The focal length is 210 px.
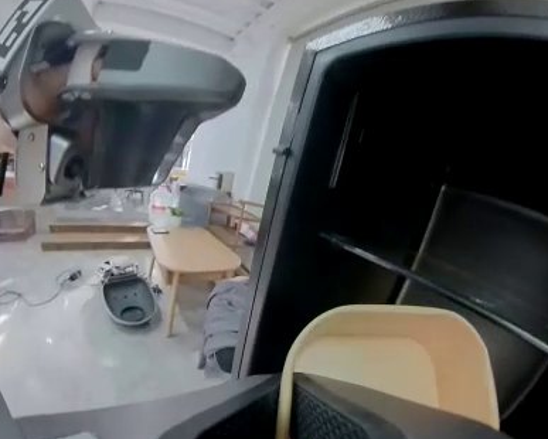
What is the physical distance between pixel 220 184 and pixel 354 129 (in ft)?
7.58

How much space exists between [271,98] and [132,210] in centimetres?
191.5

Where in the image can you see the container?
(395, 360)

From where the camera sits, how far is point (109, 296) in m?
1.05

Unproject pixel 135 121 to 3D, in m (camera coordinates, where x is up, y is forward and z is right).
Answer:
(0.064, 0.122, -0.085)

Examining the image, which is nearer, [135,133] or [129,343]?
[135,133]

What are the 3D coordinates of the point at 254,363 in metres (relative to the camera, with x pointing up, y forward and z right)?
(-0.136, 0.176, -0.022)

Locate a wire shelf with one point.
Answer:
(516,329)

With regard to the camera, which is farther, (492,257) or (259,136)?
(259,136)

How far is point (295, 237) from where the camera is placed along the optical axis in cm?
17.3

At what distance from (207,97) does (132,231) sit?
2340 millimetres

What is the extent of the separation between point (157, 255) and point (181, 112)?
105.6cm

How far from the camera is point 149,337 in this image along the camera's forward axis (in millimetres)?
919

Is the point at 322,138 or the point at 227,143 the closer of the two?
the point at 322,138

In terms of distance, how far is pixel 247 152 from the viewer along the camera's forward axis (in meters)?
2.16

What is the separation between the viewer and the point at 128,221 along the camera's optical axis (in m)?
2.02

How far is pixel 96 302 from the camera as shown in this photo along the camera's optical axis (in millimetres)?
1050

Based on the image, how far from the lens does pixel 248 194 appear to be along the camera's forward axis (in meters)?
2.27

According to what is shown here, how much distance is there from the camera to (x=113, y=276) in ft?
3.74
